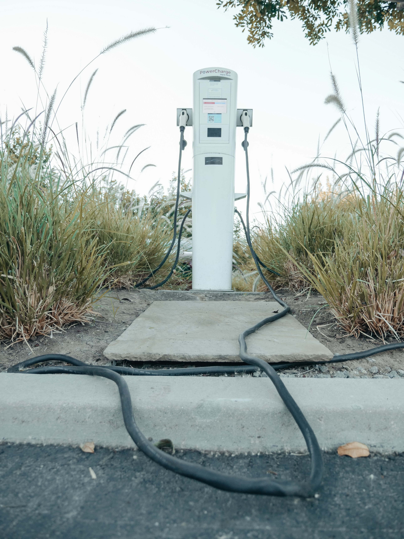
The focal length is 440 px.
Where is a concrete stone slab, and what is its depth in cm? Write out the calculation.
Position in the image: (214, 333)
Edge pixels: (110, 343), (328, 350)
Apparent size = √((328 - 110)² + (350 - 343)²) = 218 px
Physical size ≈ 90.1 cm
Distance from the camera = focal length × physical size / apparent size = 440 × 90.1 / 218 = 181.9 cm
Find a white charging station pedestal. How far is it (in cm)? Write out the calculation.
Position in the image: (213, 175)
Edge pixels: (213, 289), (214, 67)
Apparent size = √((214 - 213)² + (289 - 67)²) = 222 px
Physical size ≈ 148.2 cm
Distance from the camera = focal length × physical size / apparent size = 440 × 148.2 / 222 = 293.7 cm
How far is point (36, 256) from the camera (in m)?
1.727
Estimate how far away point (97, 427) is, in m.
1.356
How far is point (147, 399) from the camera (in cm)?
137.1
